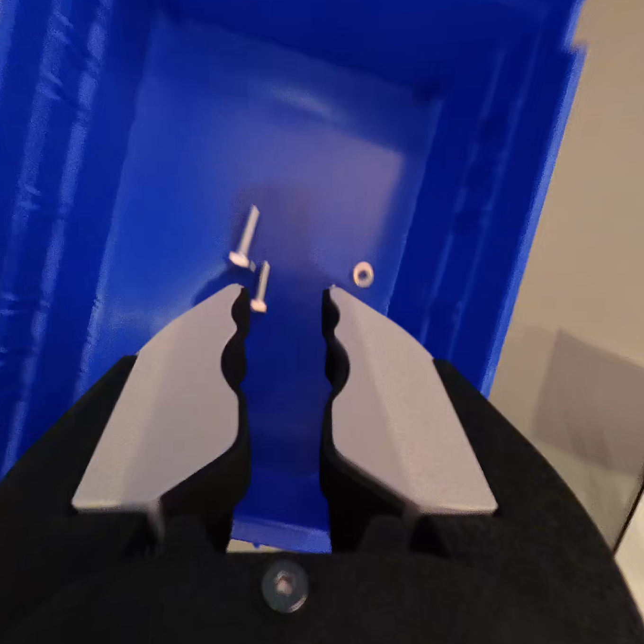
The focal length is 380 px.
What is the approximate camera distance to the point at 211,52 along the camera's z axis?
0.22m

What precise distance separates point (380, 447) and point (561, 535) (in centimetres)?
2.9

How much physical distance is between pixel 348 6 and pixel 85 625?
251 millimetres

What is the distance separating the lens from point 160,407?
0.250 feet

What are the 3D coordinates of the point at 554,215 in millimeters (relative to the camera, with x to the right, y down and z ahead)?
(174, -82, 308)

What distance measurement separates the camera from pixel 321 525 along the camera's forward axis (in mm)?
218

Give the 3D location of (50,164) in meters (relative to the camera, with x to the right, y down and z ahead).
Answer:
(-0.122, -0.071, 0.159)

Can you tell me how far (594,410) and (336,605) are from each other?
355mm

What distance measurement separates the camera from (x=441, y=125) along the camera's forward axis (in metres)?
0.25

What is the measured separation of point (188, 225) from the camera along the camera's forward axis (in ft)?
0.76

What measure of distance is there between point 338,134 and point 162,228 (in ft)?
0.41

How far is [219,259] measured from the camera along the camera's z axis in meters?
0.24

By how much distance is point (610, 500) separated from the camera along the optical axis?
1.120ft

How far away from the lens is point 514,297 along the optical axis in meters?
0.16

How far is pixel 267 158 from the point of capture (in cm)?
23.5

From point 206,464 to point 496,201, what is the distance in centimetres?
17.4

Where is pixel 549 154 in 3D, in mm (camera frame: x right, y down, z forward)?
(89, -67, 160)
